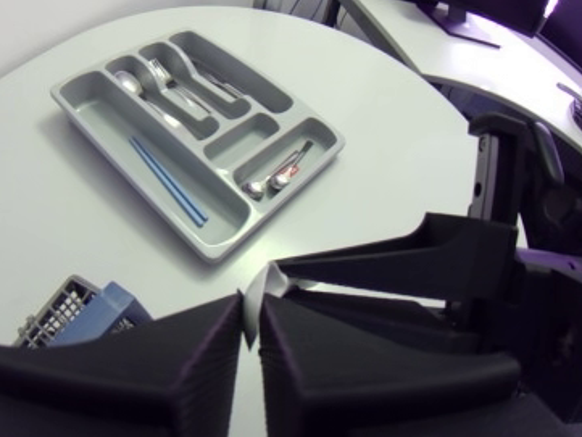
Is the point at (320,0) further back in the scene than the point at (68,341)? Yes.
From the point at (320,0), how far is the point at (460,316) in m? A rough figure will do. 1.52 m.
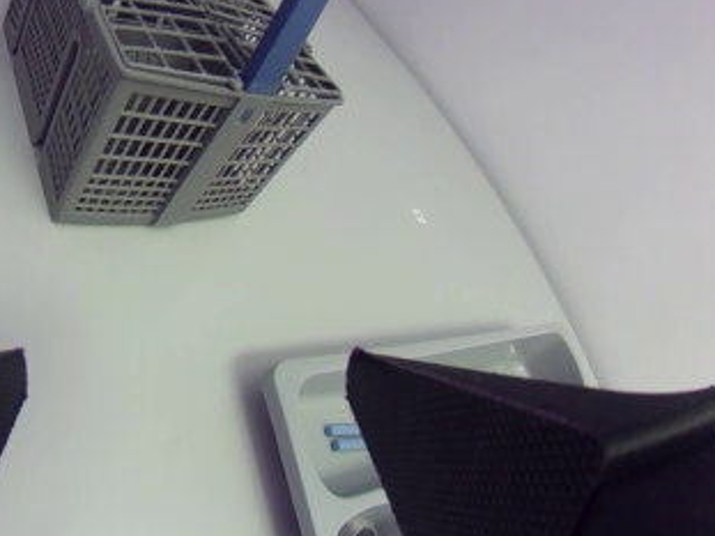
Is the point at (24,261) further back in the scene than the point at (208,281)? No.
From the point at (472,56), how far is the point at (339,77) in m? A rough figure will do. 0.28 m.
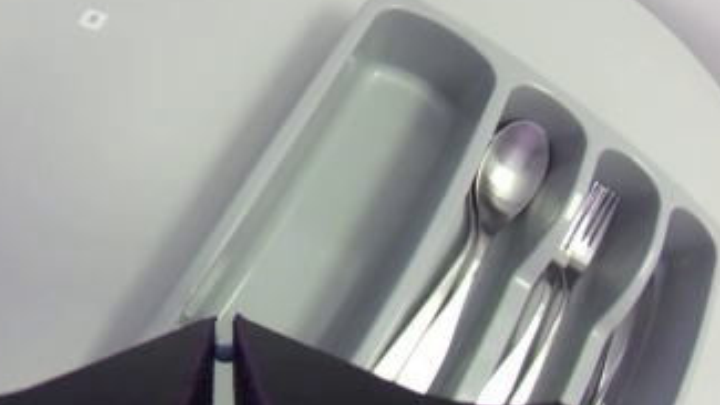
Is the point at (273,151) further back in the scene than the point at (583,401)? No.
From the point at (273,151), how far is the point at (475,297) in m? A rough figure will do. 0.14 m.
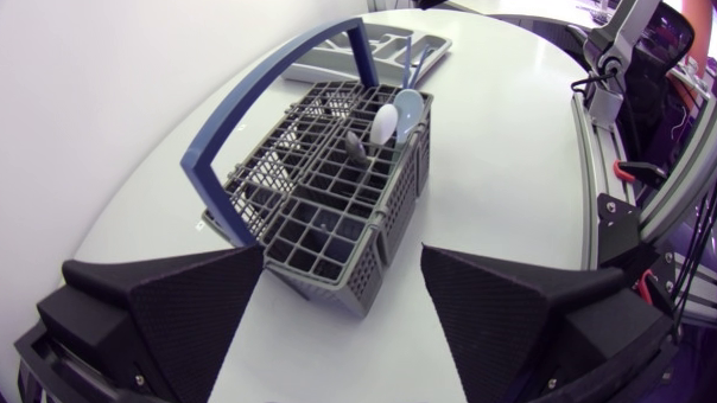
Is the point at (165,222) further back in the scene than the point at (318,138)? Yes.
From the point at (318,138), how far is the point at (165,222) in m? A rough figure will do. 0.35 m.
